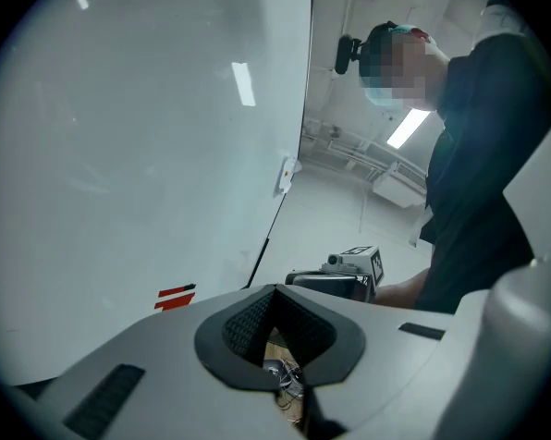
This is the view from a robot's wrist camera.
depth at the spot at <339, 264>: 0.24 m
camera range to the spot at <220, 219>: 0.27 m
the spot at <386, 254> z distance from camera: 2.21 m
